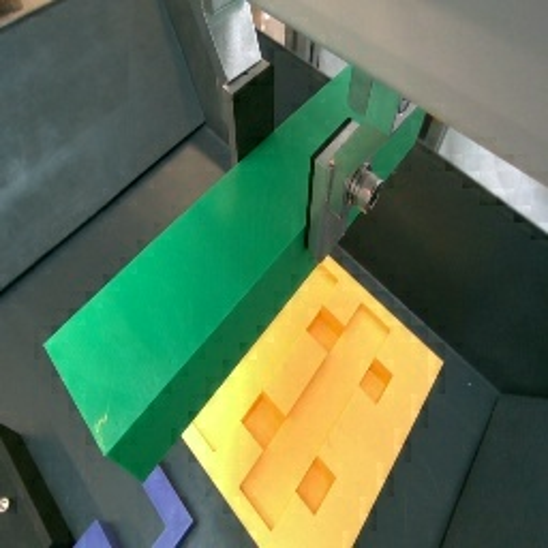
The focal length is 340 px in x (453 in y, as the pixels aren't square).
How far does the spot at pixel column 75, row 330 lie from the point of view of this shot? 10.6 centimeters
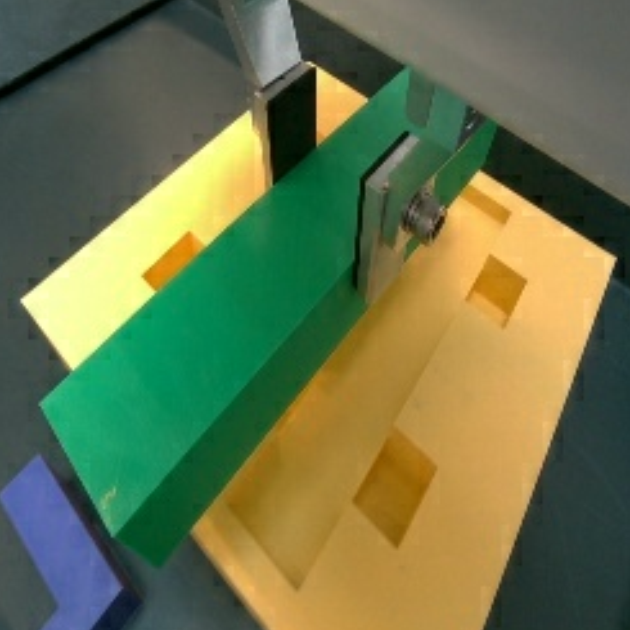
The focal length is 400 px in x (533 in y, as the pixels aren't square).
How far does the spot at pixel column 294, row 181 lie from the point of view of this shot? 14.2 centimeters
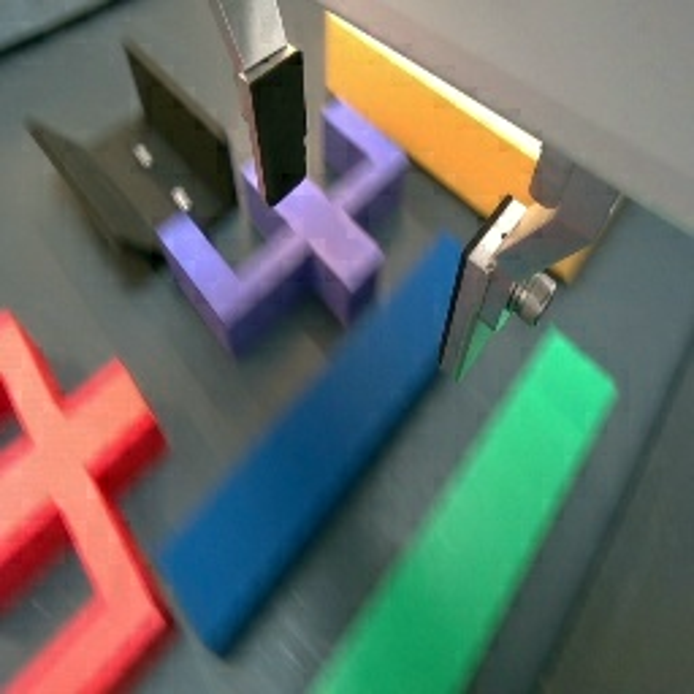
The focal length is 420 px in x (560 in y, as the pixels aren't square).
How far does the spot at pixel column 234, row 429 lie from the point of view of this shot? 23.7 centimeters
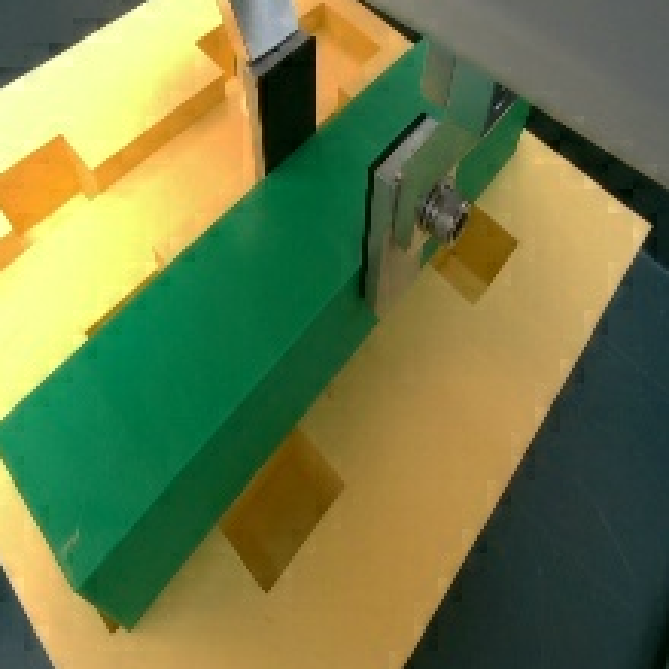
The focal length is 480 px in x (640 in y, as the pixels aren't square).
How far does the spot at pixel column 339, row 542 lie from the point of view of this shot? 13.5 centimeters
